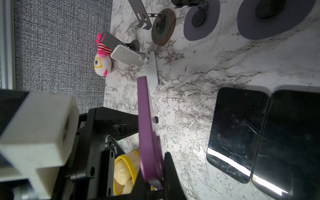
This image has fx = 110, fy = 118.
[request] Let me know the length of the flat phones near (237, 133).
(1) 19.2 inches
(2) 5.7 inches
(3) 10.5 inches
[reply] 2
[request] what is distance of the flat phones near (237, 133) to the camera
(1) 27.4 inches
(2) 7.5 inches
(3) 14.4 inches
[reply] 2
